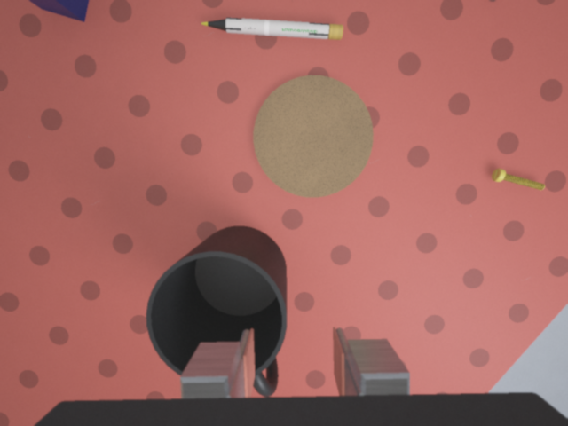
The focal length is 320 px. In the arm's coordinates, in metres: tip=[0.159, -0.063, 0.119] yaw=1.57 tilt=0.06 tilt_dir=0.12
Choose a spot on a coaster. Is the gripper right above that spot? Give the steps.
Coaster: at (313, 136)
Where the gripper would land: (289, 255)
Offset right in the image ≈ 0.023 m
Offset up in the image ≈ 0.106 m
Image right, in the arm's axes = (cos(yaw), sin(yaw)) = (cos(1.57), sin(1.57)) = (0.001, 1.000)
Image up, in the arm's axes = (-sin(yaw), cos(yaw)) = (-1.000, 0.001)
Move = offset right · image right + offset up · image up = 0.023 · (0.001, 1.000) + 0.106 · (-1.000, 0.001) = (-0.106, 0.023) m
Goal = tip + move = (0.159, -0.063) + (-0.106, 0.023) = (0.053, -0.040) m
Distance to move = √((-0.106)² + 0.023²) = 0.108 m
Lined up (within 0.02 m)? 0.108 ≥ 0.02, so no
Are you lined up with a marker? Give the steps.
Marker: at (278, 27)
Where the gripper would land: (289, 255)
Offset right in the image ≈ -0.004 m
Offset up in the image ≈ 0.192 m
Image right, in the arm's axes = (cos(yaw), sin(yaw)) = (cos(1.57), sin(1.57)) = (0.001, 1.000)
Image up, in the arm's axes = (-sin(yaw), cos(yaw)) = (-1.000, 0.001)
Move = offset right · image right + offset up · image up = -0.004 · (0.001, 1.000) + 0.192 · (-1.000, 0.001) = (-0.192, -0.004) m
Goal = tip + move = (0.159, -0.063) + (-0.192, -0.004) = (-0.033, -0.067) m
Distance to move = √((-0.192)² + (-0.004)²) = 0.192 m
Lined up (within 0.02 m)? 0.192 ≥ 0.02, so no
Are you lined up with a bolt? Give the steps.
Bolt: at (502, 176)
Where the gripper would land: (289, 255)
Offset right in the image ≈ 0.182 m
Offset up in the image ≈ 0.067 m
Image right, in the arm's axes = (cos(yaw), sin(yaw)) = (cos(1.57), sin(1.57)) = (0.001, 1.000)
Image up, in the arm's axes = (-sin(yaw), cos(yaw)) = (-1.000, 0.001)
Move = offset right · image right + offset up · image up = 0.182 · (0.001, 1.000) + 0.067 · (-1.000, 0.001) = (-0.067, 0.182) m
Goal = tip + move = (0.159, -0.063) + (-0.067, 0.182) = (0.092, 0.119) m
Distance to move = √((-0.067)² + 0.182²) = 0.194 m
Lined up (within 0.02 m)? 0.194 ≥ 0.02, so no
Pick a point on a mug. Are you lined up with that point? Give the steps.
Mug: at (223, 301)
Where the gripper would land: (289, 255)
Offset right in the image ≈ -0.062 m
Offset up in the image ≈ -0.040 m
Image right, in the arm's axes = (cos(yaw), sin(yaw)) = (cos(1.57), sin(1.57)) = (0.001, 1.000)
Image up, in the arm's axes = (-sin(yaw), cos(yaw)) = (-1.000, 0.001)
Move = offset right · image right + offset up · image up = -0.062 · (0.001, 1.000) + (-0.040) · (-1.000, 0.001) = (0.040, -0.062) m
Goal = tip + move = (0.159, -0.063) + (0.040, -0.062) = (0.199, -0.125) m
Distance to move = √(0.040² + (-0.062)²) = 0.074 m
Lined up (within 0.02 m)? 0.074 ≥ 0.02, so no
